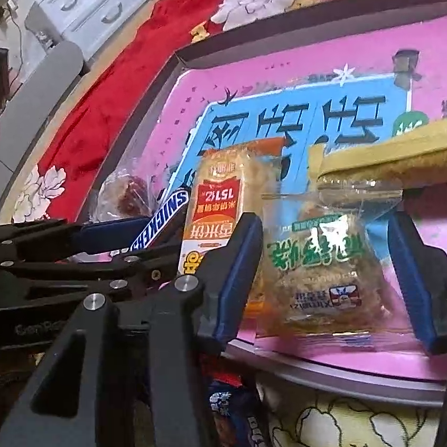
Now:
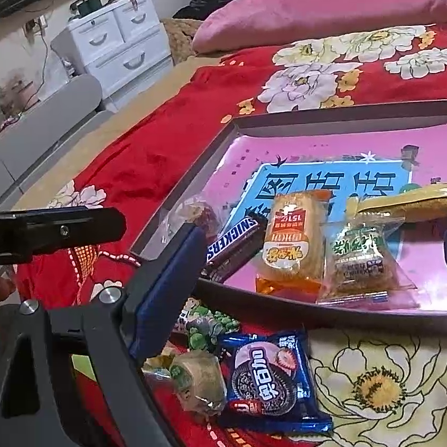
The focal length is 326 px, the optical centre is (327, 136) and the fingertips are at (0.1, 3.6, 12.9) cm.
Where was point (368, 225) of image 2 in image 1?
[334, 209]
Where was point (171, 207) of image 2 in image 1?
[106, 184]
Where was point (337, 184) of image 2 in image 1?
[298, 122]
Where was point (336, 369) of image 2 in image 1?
[299, 438]
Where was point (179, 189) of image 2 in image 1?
[113, 157]
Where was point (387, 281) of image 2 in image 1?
[368, 314]
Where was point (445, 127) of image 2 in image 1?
out of view
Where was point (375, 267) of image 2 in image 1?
[345, 297]
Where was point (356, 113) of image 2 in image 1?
[326, 12]
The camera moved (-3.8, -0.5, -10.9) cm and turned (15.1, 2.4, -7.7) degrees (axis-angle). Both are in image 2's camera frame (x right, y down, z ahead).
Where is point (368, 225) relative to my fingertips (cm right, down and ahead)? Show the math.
In image 1: (334, 209)
Lens distortion: small
With the camera's turn undone = (334, 209) rotated by (-15.1, -2.4, 7.7) degrees = (303, 306)
Shift in y = 306 - 225 = 81 px
Pixels from centre = 306 - 136 = 170 px
Depth = (focal length * move down - pixels from centre * move ahead) / shift = (326 * (-0.5) - 170 * (-10.9)) / 81 = (-163 - (-1853)) / 81 = 1690 / 81 = 20.9 cm
Right of the camera ≈ 2.7 cm
Down from the camera ≈ 5.9 cm
From the fingertips = (right, down, depth) - fingertips = (2.7, 5.9, 20.9) - (0.1, 3.6, 12.9) = (2.6, 2.3, 8.0) cm
Between the fingers? no
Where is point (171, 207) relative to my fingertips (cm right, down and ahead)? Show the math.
In image 1: (106, 184)
Lens distortion: too large to triangulate
Depth ≈ 31.3 cm
Right of the camera ≈ -16.6 cm
Down from the camera ≈ 7.6 cm
From the fingertips = (right, down, depth) - fingertips = (-16.6, 7.6, 31.3) - (0.1, 3.6, 12.9) = (-16.7, 4.0, 18.4) cm
Between the fingers? no
